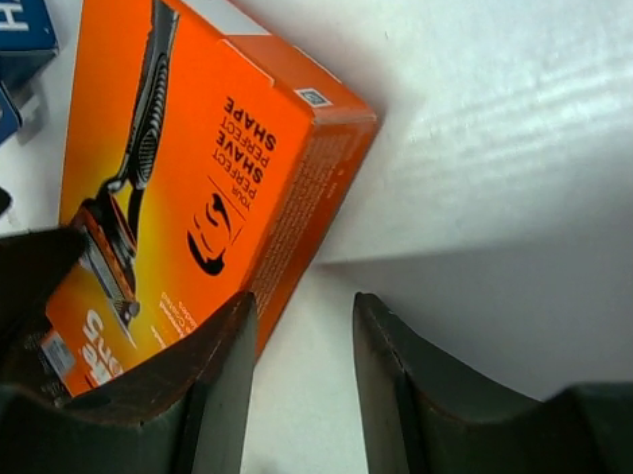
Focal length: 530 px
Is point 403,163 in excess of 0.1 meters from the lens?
Yes.

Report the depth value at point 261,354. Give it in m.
Looks like 0.189 meters.

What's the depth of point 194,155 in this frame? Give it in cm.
14.4 centimeters from the camera.

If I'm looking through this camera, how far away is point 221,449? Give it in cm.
Close to 9.9 centimeters.

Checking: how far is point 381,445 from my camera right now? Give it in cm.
9.2 centimeters, roughly.

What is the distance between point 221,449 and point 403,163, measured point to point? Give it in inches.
About 3.0 inches.

